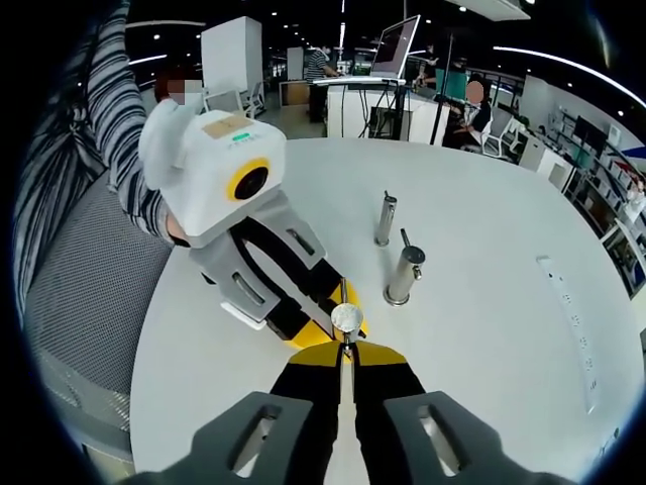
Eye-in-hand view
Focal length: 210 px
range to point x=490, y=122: 60 in
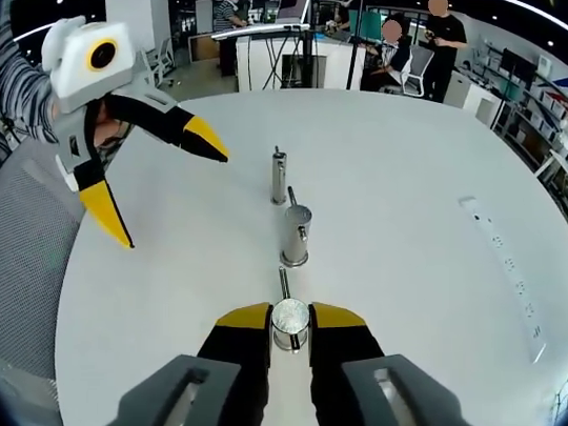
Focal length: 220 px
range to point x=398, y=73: 68 in
